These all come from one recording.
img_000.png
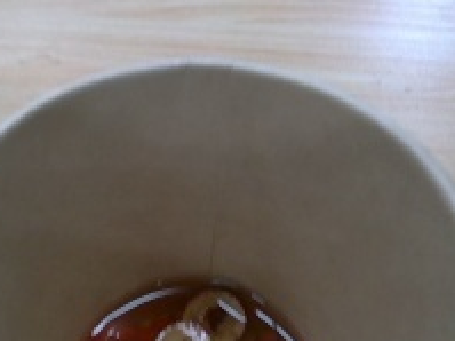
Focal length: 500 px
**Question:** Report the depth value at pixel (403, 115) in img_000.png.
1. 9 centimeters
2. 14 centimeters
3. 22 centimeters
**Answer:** 3.

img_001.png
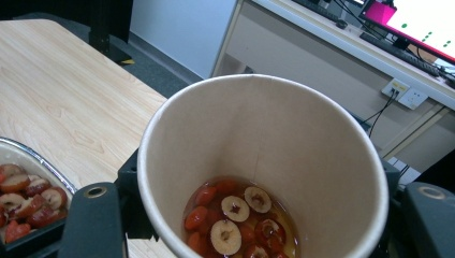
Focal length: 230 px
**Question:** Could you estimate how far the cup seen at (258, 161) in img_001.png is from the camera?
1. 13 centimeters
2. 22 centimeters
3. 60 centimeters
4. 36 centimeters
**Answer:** 1.

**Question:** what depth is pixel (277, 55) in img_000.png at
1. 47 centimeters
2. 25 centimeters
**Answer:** 2.

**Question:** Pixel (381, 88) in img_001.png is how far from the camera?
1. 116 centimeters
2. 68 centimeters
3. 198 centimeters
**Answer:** 1.

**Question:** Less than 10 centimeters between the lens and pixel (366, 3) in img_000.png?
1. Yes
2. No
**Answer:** 2.

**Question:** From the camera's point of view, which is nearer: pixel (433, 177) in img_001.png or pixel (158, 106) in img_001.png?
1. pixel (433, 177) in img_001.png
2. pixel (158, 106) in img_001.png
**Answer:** 2.

